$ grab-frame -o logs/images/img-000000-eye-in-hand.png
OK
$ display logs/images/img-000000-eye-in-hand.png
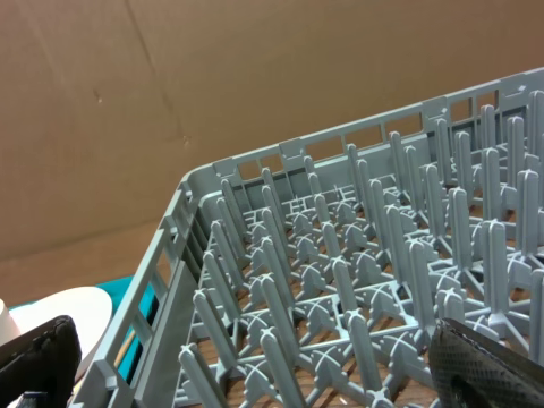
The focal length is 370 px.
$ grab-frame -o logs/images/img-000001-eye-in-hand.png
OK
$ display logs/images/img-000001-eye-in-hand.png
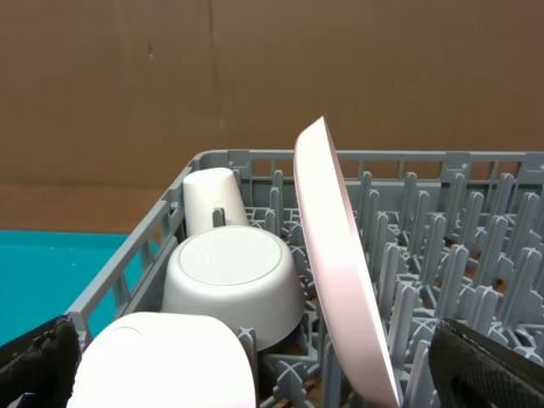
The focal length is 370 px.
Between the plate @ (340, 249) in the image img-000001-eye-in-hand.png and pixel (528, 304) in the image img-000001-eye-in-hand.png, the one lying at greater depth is pixel (528, 304) in the image img-000001-eye-in-hand.png.
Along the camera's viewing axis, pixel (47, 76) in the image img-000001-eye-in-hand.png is 23 inches out.
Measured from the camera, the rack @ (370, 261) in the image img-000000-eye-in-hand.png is 14 inches away.
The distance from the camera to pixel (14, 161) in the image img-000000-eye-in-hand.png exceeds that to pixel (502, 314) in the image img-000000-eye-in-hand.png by 13 inches.
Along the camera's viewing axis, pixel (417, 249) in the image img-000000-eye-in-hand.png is 11 inches out.
